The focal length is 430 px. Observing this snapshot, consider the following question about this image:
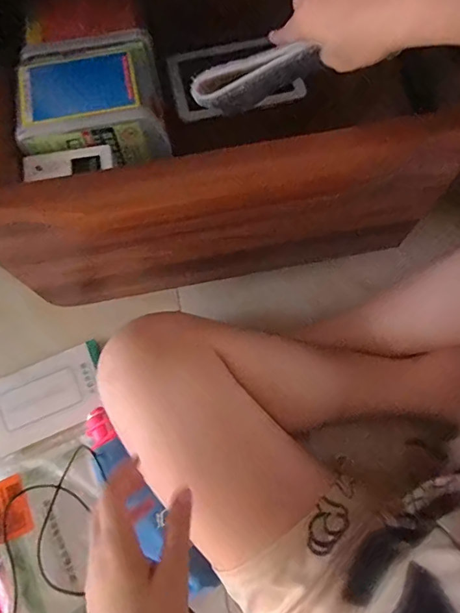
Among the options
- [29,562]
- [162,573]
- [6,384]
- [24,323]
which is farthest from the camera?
[24,323]

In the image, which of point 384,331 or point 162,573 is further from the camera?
point 384,331

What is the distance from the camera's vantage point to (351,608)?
40.1 cm

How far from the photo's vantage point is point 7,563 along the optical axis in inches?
19.95

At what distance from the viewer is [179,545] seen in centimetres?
29.4

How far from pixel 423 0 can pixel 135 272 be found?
0.37m

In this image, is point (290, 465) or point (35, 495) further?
point (35, 495)

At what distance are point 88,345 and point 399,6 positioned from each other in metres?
0.52

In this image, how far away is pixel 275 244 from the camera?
1.696 ft

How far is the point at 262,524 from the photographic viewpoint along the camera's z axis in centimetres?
41.2

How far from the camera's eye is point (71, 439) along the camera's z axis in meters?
0.58

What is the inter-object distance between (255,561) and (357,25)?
1.520ft

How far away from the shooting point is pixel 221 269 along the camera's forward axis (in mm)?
567

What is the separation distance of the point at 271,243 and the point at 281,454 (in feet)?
0.78

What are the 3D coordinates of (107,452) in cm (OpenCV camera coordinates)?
(-14.4, 17.3, 51.2)

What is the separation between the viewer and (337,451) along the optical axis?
1.876 ft

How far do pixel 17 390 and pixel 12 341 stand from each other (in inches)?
4.08

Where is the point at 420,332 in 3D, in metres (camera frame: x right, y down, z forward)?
(0.234, 0.032, 0.534)

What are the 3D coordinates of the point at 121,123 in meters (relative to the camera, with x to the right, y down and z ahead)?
(-0.116, -0.195, 0.462)

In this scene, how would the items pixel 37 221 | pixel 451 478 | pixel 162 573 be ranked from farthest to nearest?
1. pixel 451 478
2. pixel 37 221
3. pixel 162 573

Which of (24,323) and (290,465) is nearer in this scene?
(290,465)

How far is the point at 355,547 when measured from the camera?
416 millimetres

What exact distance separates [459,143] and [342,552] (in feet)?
1.33
